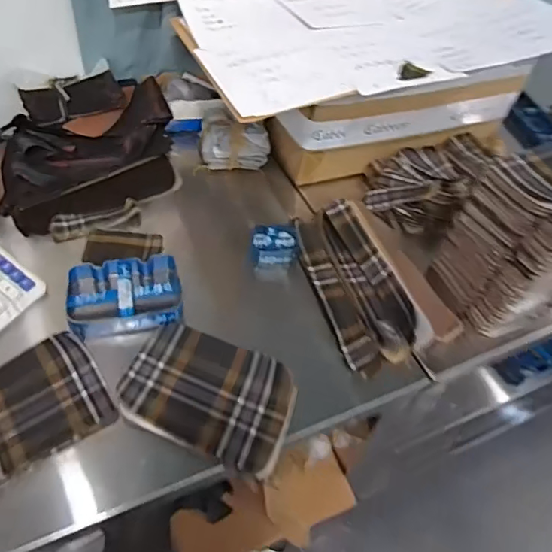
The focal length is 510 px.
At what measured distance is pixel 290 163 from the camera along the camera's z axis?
0.88 metres

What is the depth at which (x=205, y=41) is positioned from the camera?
0.72m

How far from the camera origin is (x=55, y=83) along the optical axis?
0.83 meters

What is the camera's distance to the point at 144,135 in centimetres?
79.9

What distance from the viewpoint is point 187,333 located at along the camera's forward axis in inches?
26.93

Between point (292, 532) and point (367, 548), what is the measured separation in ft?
1.40

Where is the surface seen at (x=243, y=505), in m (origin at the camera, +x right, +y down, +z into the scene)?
(-0.057, 0.355, 0.880)

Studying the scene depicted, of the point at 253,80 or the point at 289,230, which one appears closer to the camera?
the point at 253,80

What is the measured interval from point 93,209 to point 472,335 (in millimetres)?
611

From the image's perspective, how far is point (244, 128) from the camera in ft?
2.83

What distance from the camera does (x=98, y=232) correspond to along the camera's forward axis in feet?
2.58

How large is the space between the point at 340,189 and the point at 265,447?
48.3 centimetres

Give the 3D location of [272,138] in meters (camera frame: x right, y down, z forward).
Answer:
(-0.007, -0.251, 0.897)

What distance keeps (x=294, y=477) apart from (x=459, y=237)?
1.512 ft

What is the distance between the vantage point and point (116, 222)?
80.7cm

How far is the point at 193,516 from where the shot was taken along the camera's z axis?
2.843 ft

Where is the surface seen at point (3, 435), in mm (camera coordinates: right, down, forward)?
(-309, 175, 588)

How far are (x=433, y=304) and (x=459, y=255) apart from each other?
8.2cm

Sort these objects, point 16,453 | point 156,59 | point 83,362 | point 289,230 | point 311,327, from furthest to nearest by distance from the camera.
point 156,59, point 289,230, point 311,327, point 83,362, point 16,453

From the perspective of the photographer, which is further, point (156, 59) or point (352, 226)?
point (156, 59)

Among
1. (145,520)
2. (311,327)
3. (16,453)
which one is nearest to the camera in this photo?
(16,453)

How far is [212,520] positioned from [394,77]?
0.73 m

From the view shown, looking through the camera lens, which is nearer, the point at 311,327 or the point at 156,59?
the point at 311,327
